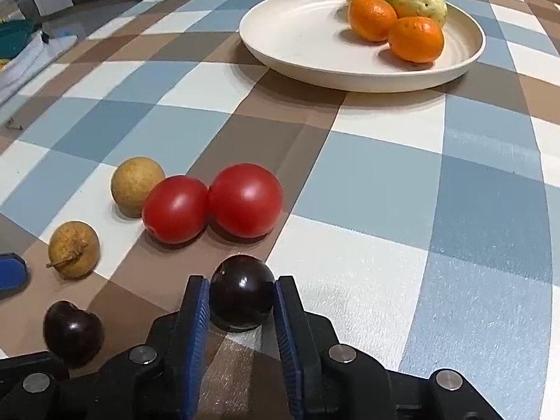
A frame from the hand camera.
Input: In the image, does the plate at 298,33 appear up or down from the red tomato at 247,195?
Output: up
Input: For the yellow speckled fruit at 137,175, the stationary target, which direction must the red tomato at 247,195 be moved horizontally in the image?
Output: left
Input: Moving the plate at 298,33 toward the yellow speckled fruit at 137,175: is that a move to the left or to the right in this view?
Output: left
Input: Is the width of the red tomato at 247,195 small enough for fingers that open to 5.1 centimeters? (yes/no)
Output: yes
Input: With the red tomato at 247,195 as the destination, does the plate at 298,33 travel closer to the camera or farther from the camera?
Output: closer
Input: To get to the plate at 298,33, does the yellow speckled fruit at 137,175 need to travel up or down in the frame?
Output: up
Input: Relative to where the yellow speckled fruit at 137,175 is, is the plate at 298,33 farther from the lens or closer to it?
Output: farther
